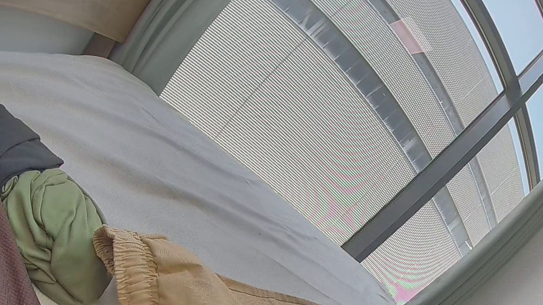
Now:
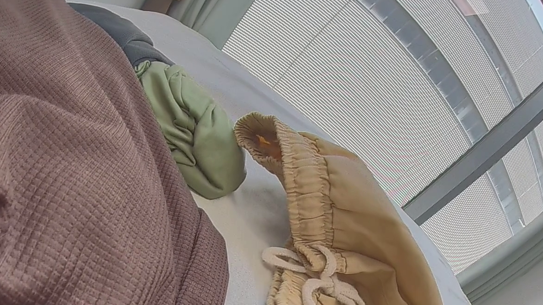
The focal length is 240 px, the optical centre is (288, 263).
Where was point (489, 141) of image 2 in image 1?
[433, 170]
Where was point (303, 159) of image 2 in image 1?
[136, 283]
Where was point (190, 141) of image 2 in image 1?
[49, 260]
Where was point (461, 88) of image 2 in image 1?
[407, 122]
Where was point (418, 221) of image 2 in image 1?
[363, 254]
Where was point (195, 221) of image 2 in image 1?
out of view
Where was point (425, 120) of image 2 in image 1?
[368, 155]
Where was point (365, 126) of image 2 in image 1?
[308, 163]
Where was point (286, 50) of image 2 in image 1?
[229, 89]
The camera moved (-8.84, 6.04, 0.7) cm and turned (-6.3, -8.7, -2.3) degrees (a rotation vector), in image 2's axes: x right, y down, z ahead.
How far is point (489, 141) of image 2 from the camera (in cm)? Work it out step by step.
Match in image 1: (433, 170)
Lens distortion: too large to triangulate
Estimated depth: about 103.8 cm
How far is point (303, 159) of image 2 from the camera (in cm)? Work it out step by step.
Match in image 1: (136, 283)
Lens distortion: too large to triangulate
Estimated depth: about 14.9 cm
